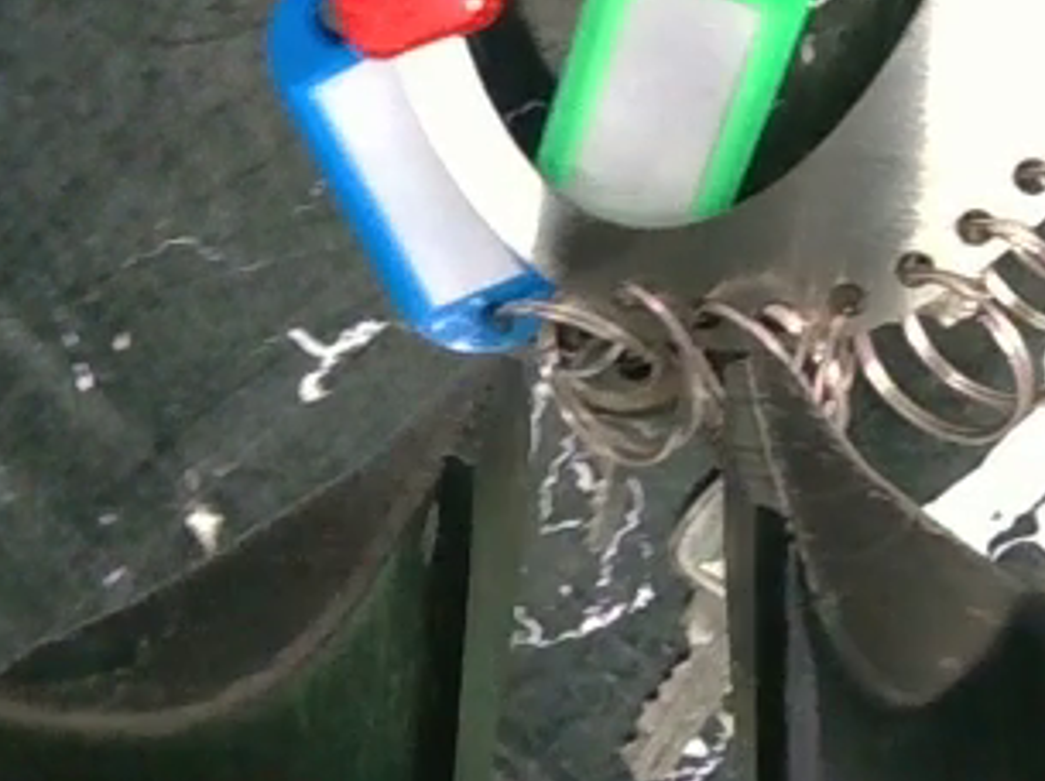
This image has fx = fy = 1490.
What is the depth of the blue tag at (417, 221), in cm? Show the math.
Actual span ≈ 4.7 cm
Opposite edges: (271, 18), (507, 346)
Span in the image = √((507 − 271)² + (346 − 18)²) = 404 px
Distance from the camera = focal length × actual span ÷ span in the image = 1490 × 4.7 ÷ 404 = 17.3 cm
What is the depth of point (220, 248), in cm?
18.5
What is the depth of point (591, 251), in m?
0.167
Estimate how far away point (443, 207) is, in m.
0.169
